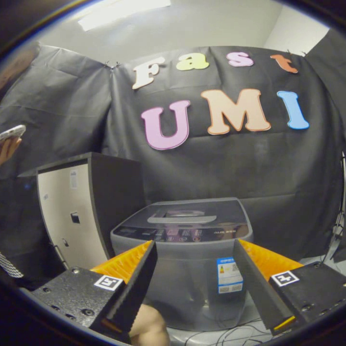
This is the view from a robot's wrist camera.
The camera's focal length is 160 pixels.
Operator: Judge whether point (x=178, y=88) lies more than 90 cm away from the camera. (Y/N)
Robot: N
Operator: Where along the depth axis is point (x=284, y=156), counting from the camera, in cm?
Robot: Approximately 54.7 cm
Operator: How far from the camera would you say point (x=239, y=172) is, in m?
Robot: Approximately 0.605 m
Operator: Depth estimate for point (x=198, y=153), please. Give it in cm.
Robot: Approximately 65.4 cm
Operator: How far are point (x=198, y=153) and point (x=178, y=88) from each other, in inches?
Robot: Approximately 15.6 in
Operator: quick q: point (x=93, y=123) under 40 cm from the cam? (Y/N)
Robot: N
